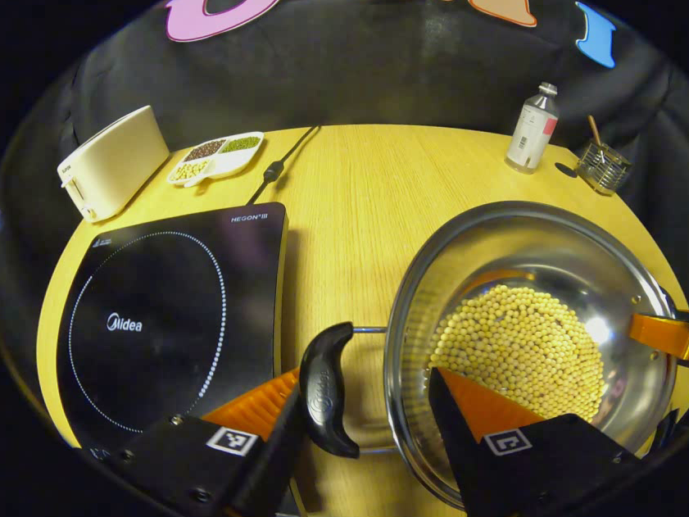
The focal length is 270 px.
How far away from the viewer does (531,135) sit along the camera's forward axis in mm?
274

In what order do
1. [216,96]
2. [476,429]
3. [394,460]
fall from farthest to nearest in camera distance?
[216,96], [394,460], [476,429]

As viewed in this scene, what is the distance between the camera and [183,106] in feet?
1.19

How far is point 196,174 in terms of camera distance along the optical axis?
32.6 centimetres

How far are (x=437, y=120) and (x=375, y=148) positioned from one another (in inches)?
7.21

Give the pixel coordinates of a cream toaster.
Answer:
(111, 162)

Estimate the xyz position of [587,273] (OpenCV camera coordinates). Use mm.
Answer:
(201, 13, 149)

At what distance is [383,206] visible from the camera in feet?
0.90

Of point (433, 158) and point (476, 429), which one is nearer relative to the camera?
point (476, 429)

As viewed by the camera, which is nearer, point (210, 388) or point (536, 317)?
point (210, 388)

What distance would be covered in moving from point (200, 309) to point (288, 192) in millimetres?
195

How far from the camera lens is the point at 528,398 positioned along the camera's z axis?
12.7cm

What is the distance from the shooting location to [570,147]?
409mm

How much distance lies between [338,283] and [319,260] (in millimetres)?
33

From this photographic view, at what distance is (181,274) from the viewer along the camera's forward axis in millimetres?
172

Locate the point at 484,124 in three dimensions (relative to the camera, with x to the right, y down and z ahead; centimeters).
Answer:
(27.4, -31.6, 41.1)

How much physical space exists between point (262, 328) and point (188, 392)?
6.9cm

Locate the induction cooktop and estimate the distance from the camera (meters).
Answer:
(167,310), 0.153 meters

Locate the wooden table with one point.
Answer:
(356, 194)

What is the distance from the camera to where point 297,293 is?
0.21m
